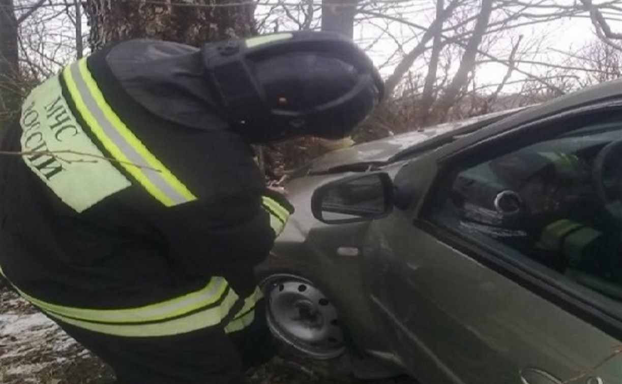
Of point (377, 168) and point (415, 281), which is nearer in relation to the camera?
point (415, 281)

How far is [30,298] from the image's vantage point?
254 cm

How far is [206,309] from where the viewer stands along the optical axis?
2.49m

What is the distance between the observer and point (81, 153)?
6.83 feet

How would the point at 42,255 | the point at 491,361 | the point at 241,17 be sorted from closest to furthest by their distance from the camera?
the point at 491,361
the point at 42,255
the point at 241,17

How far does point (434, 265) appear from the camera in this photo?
2.29m

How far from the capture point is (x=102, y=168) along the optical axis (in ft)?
6.95

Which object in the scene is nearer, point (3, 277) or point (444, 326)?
point (444, 326)

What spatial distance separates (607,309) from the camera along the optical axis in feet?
5.62

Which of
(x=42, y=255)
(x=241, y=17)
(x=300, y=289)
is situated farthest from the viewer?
(x=241, y=17)

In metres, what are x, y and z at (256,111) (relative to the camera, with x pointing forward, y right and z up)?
(2.15, -0.16, 0.23)

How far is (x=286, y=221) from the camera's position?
2.69 m

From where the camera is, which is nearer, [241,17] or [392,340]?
[392,340]

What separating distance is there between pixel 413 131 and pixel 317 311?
1458 millimetres

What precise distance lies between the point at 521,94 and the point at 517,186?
186 inches

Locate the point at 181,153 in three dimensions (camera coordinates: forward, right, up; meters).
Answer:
(2.08, -0.36, 0.11)

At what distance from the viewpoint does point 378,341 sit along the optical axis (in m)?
2.75

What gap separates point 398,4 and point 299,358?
10.3 ft

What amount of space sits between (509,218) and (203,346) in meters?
1.07

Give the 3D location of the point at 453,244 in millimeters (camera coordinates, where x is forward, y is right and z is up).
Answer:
(2271, 428, -157)

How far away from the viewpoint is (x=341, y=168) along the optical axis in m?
3.41

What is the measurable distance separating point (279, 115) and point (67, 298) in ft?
3.04

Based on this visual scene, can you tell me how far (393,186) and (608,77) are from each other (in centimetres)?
504
